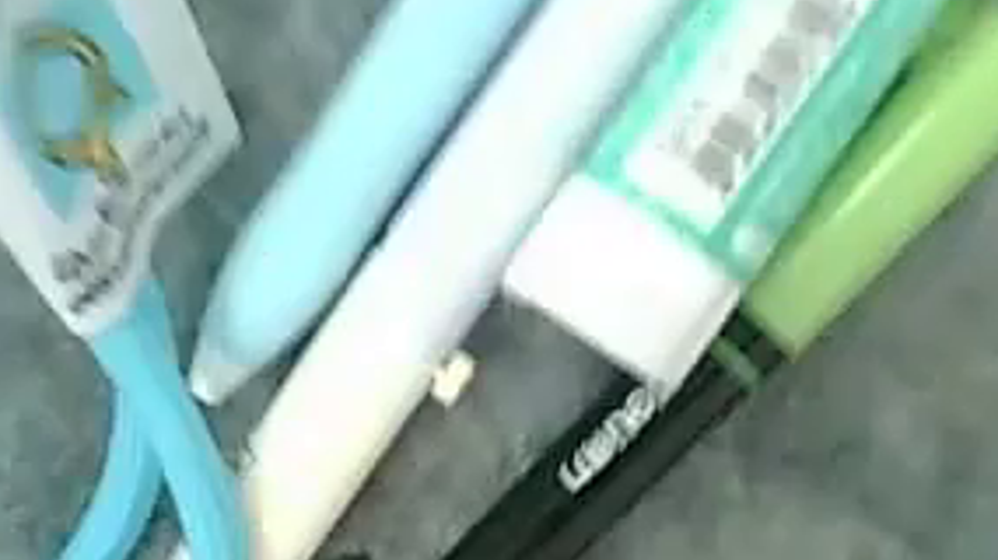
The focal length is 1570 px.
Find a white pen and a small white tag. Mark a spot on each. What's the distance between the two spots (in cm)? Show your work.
White pen: at (421, 292), depth ≈ 15.3 cm
Small white tag: at (85, 120), depth ≈ 13.5 cm
Difference in the image plane ≈ 3.1 cm
Depth difference = 15.3 − 13.5 = 1.8 cm
Total distance = √(difference in the image plane² + depth difference²) = √(3.1² + 1.8²) = 3.6 cm
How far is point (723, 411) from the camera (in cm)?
15.6
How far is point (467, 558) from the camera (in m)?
0.159
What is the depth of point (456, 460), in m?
0.164
